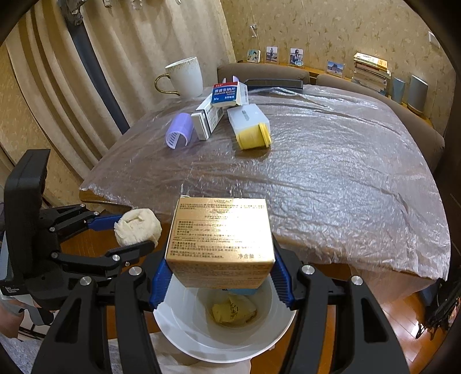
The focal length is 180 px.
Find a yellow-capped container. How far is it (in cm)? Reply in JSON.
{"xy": [251, 127], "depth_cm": 23.6}
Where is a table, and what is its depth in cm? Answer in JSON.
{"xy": [331, 187], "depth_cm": 17.8}
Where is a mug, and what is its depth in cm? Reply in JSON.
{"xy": [186, 76], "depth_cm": 38.5}
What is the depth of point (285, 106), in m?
0.310
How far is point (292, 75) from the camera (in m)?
0.964
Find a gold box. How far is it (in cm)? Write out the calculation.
Location: (220, 244)
Edges: (167, 241), (273, 244)
Size in pixels = sqrt((273 - 167)**2 + (244 - 241)**2) = 106 px
True size ~ 5.6 cm
Depth = focal length * true size / size in pixels = 180 * 5.6 / 106 = 9.5 cm
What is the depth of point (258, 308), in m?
0.418
